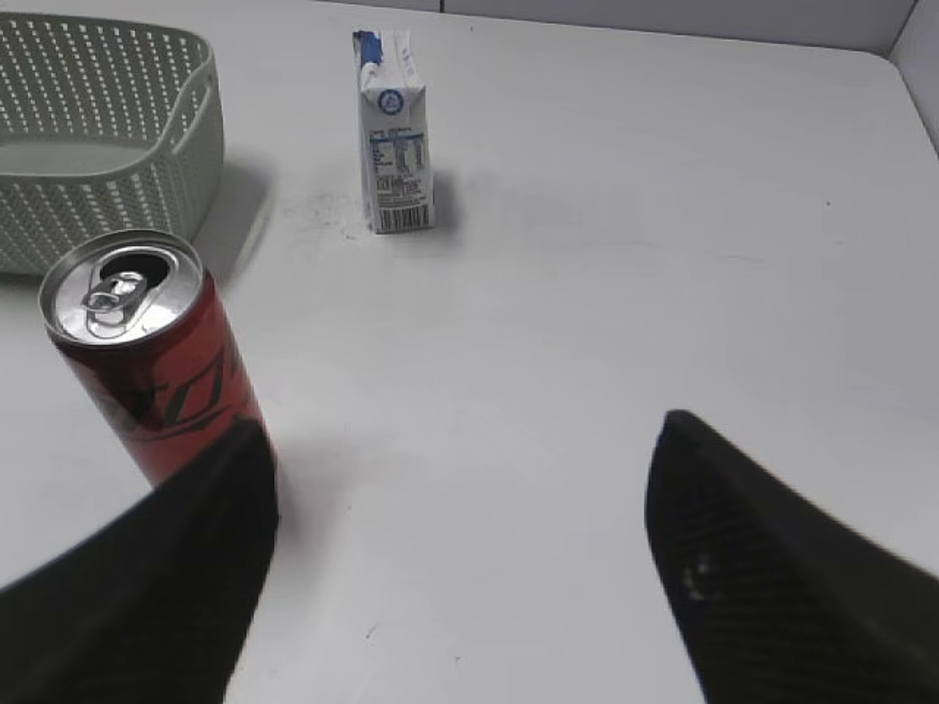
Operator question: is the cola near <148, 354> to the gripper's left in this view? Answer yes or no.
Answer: Yes
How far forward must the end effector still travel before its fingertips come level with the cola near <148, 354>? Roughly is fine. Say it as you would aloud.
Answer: One hundred thirty-seven millimetres
